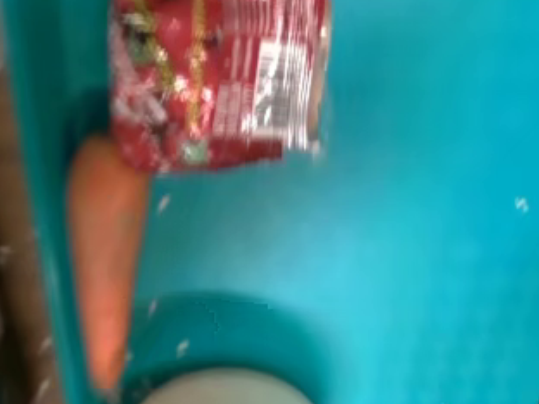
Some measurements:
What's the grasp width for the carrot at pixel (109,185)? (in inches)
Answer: 0.9 inches
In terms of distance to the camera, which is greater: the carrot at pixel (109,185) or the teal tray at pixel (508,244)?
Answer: the teal tray
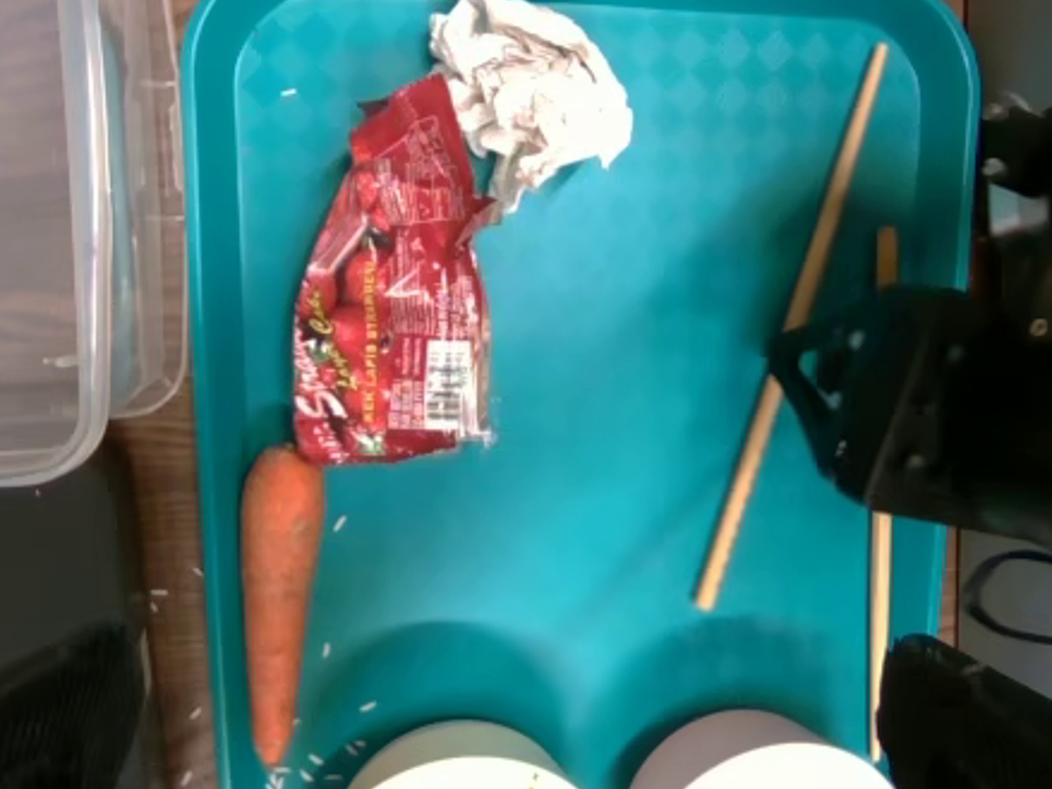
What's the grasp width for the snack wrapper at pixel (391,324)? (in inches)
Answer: 2.4 inches
